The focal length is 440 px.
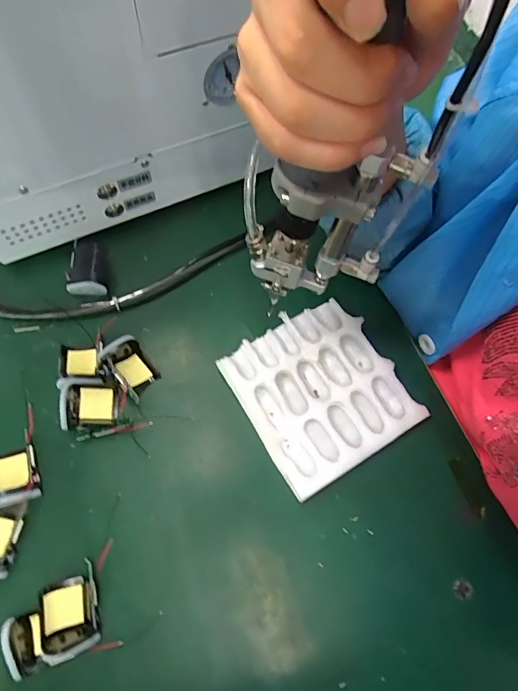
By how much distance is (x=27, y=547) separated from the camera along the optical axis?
324mm

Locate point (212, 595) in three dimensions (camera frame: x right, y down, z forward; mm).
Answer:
(-34, 181, 320)

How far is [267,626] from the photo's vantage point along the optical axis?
318mm

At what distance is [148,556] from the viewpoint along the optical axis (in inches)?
12.72

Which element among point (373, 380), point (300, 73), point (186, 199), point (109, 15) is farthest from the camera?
point (186, 199)

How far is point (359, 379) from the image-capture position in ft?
1.223

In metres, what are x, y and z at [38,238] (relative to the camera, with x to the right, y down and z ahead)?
(-0.196, -0.095, 0.392)

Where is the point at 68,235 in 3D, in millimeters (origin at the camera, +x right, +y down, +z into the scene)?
(-174, -101, 404)

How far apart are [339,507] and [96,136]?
1.124ft

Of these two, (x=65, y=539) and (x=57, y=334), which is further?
(x=57, y=334)

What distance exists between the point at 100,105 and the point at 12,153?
0.071 meters

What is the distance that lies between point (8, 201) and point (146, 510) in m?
0.262

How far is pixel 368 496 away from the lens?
0.356 meters

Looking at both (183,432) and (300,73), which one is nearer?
(300,73)

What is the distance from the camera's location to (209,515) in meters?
0.343

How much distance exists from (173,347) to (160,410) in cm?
6.0

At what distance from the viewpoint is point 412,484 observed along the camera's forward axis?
365 mm

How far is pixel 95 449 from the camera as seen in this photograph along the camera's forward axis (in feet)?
1.146

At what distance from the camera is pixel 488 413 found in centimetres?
32.9

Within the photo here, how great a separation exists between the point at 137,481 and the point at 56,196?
240mm

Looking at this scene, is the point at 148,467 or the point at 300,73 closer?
the point at 300,73

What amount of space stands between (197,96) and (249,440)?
0.902 ft

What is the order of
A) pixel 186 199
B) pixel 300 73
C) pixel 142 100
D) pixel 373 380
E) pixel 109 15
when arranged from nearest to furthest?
pixel 300 73
pixel 109 15
pixel 142 100
pixel 373 380
pixel 186 199
